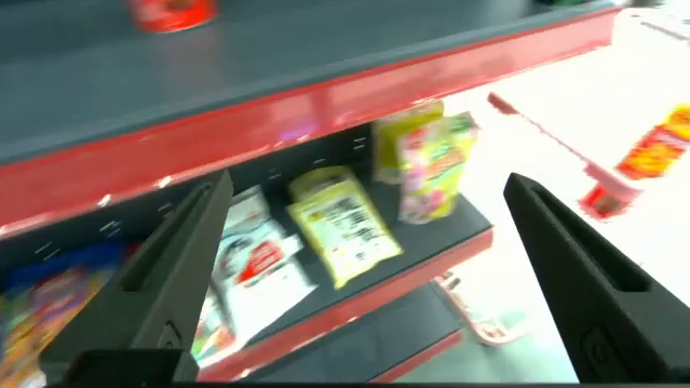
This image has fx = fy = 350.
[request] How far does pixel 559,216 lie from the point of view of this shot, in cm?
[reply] Around 10.5 centimetres
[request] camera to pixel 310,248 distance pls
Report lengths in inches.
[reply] Around 25.2 inches
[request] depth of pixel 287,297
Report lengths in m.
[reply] Around 0.566 metres
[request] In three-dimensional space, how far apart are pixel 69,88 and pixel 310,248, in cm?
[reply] Around 44.1 centimetres
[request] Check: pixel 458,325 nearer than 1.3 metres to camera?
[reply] Yes
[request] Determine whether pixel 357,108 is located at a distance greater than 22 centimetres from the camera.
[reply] Yes
